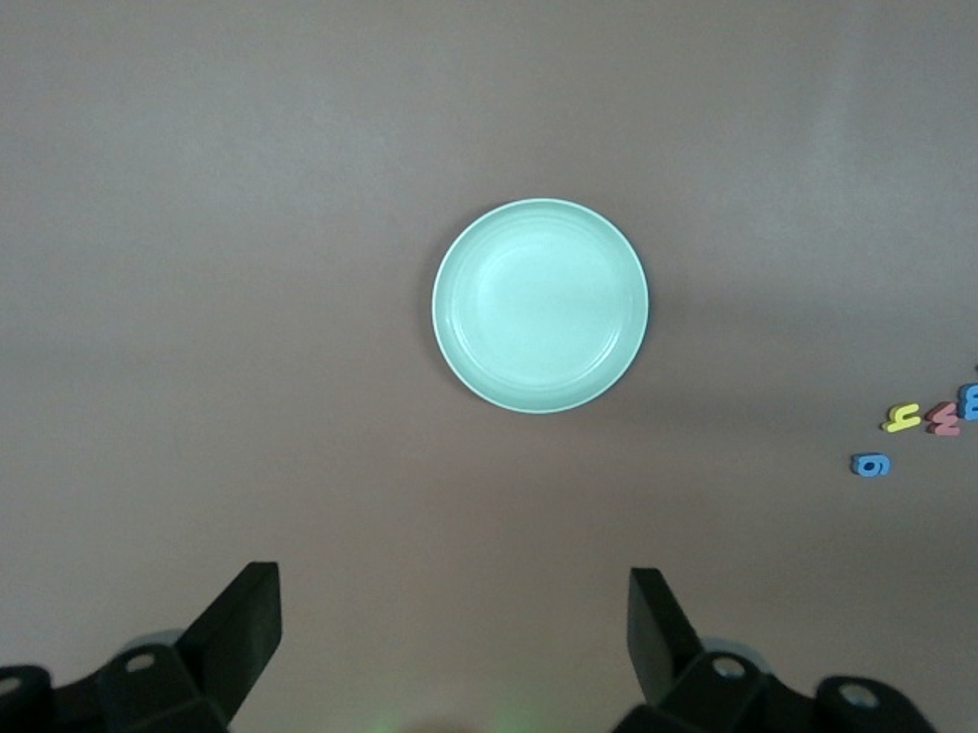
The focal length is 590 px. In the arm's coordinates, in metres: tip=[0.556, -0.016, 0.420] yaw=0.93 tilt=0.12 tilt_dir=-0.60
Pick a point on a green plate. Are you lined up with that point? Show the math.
Green plate: pixel (538, 306)
Going straight down, the gripper lands at: (480, 346)
Gap right in the picture ≈ 0.057 m
Gap up in the picture ≈ 0.037 m
Picture right, in the arm's axes = (cos(yaw), sin(yaw)) = (cos(0.93), sin(0.93)) = (0.598, 0.802)
Picture up, in the arm's axes = (-sin(yaw), cos(yaw)) = (-0.802, 0.598)
Move = gap right × picture right + gap up × picture up = 0.057 × (0.598, 0.802) + 0.037 × (-0.802, 0.598) = (0.004, 0.068) m
Goal = tip + move = (0.556, -0.016) + (0.004, 0.068) = (0.560, 0.052) m
Distance to move = √(0.004² + 0.068²) = 0.068 m
Lined up (within 0.02 m)? 0.068 ≥ 0.02, so no
